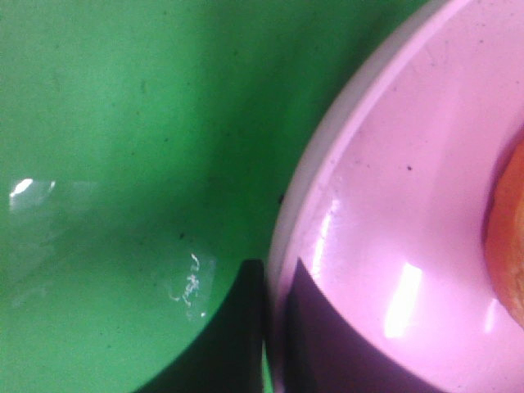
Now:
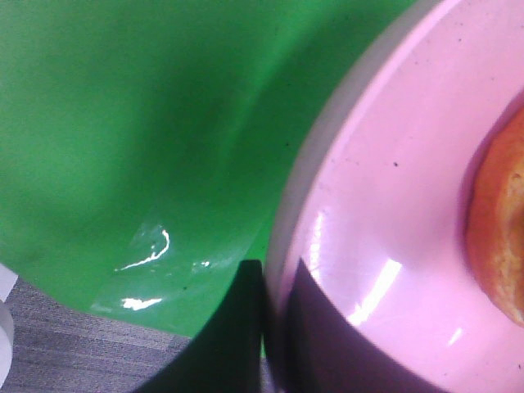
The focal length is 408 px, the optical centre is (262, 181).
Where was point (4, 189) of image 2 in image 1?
out of view
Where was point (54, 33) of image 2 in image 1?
out of view
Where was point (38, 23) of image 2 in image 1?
out of view
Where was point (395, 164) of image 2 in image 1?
moved
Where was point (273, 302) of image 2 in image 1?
on the gripper
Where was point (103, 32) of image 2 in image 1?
out of view
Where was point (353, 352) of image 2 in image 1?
on the gripper
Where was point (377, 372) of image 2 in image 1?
on the gripper
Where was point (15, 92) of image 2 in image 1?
out of view
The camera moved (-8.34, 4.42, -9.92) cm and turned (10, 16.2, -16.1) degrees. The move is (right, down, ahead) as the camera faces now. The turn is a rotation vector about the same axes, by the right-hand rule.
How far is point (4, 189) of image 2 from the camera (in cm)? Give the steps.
In image 1: out of view, so can't triangulate
Depth by eye ≈ 16.2 cm
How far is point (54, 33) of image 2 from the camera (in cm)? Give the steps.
In image 1: out of view, so can't triangulate
Depth by eye ≈ 15.3 cm
